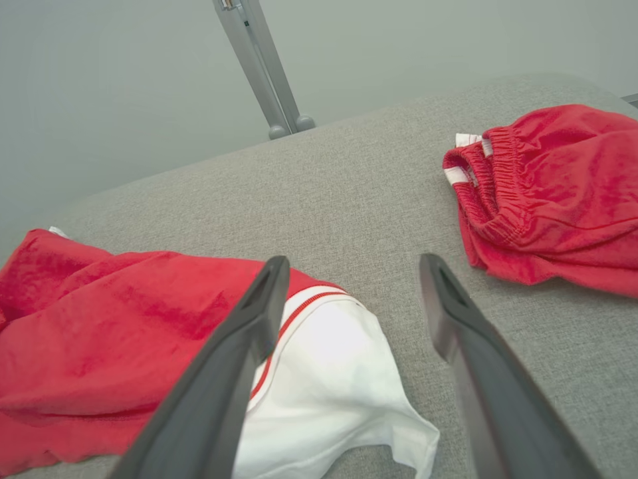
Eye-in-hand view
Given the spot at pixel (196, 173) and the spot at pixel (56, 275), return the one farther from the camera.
The spot at pixel (196, 173).
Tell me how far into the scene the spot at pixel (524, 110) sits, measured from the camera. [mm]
325 mm.
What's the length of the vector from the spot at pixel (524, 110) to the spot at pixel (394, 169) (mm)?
160 mm.
